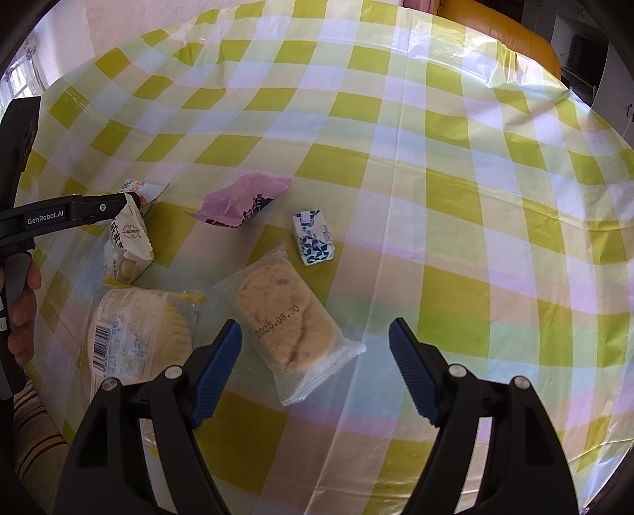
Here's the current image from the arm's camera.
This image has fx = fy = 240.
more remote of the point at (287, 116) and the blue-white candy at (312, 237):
The point at (287, 116).
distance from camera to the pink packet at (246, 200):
14.7 centimeters.
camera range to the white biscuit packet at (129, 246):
12.6 centimeters.
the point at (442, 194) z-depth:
18.8 centimeters.
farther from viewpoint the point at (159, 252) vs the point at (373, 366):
The point at (159, 252).
